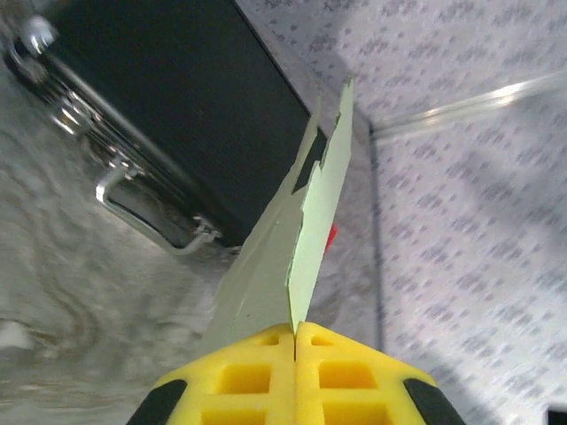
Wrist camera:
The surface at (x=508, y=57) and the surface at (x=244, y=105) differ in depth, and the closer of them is the surface at (x=244, y=105).
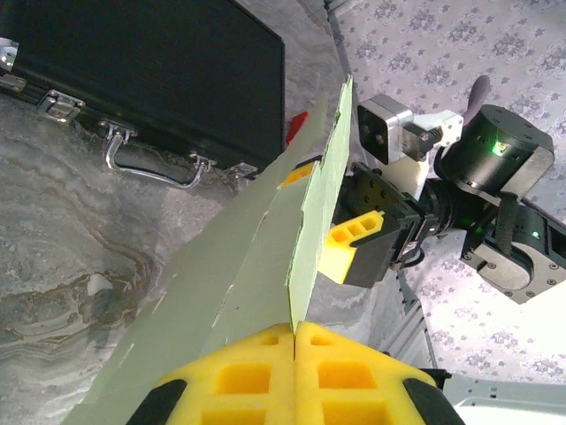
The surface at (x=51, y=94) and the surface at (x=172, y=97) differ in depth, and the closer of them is the surface at (x=51, y=94).
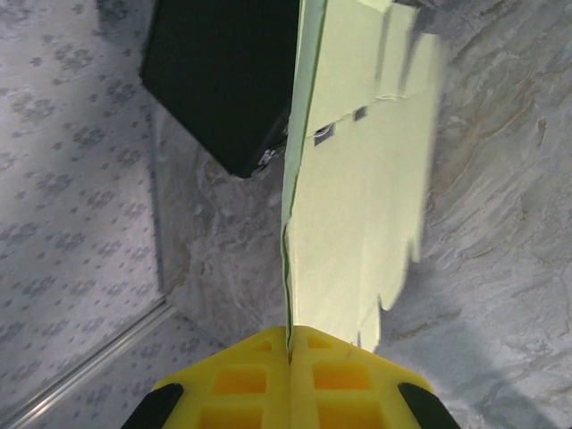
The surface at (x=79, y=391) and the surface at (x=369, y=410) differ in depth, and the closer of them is the surface at (x=369, y=410).
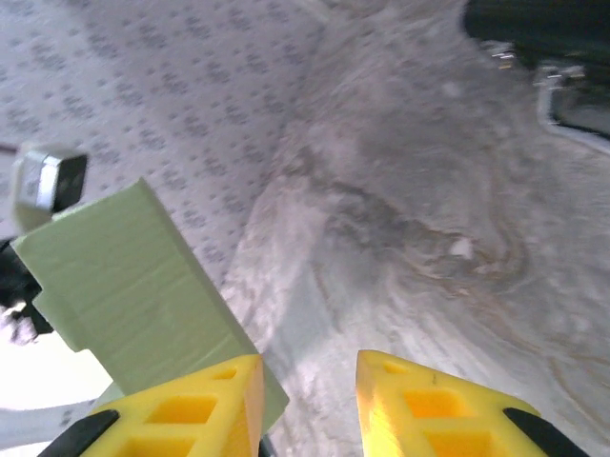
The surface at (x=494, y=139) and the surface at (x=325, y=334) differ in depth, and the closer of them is the surface at (x=494, y=139).
